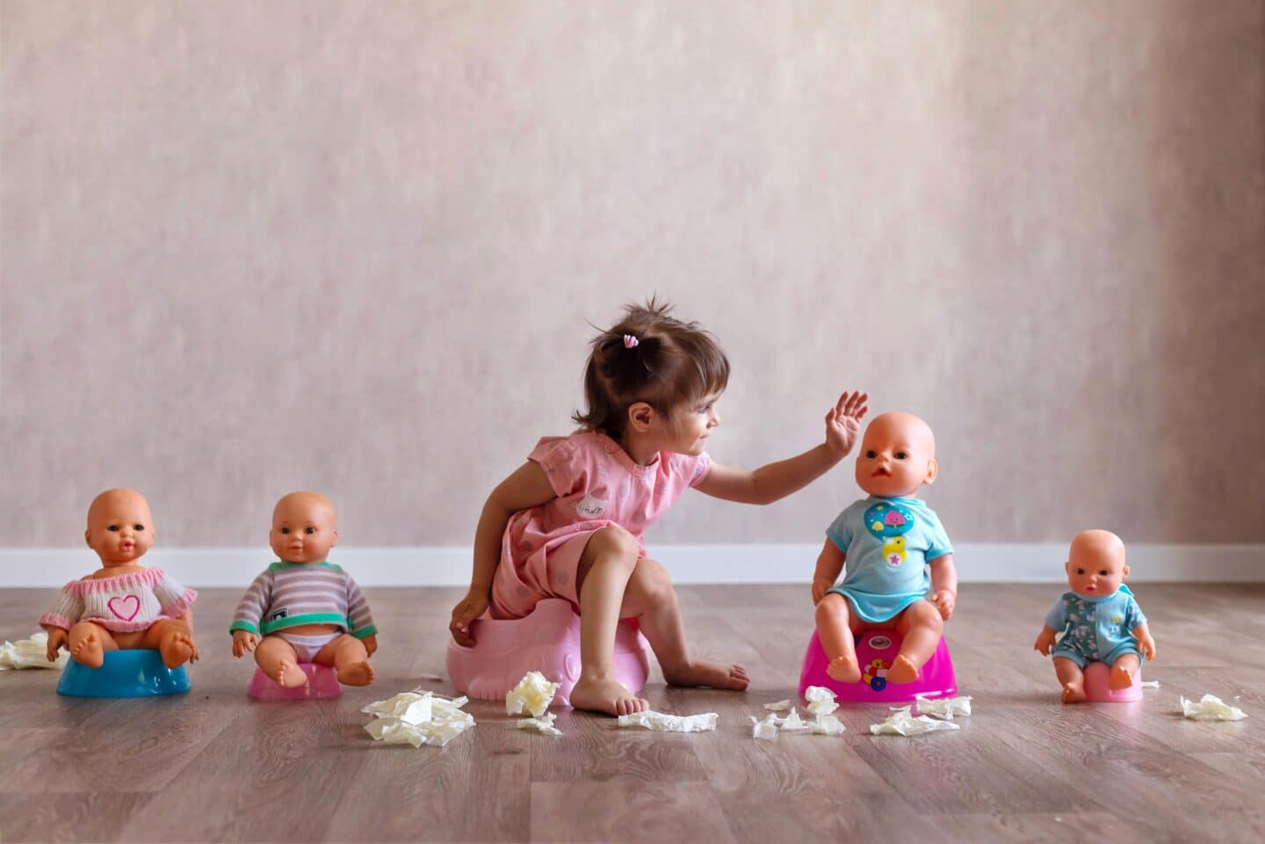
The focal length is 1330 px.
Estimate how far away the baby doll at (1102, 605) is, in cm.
191.8
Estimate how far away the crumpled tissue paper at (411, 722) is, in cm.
164.6
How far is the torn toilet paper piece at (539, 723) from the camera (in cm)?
169.7
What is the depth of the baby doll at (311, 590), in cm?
192.2
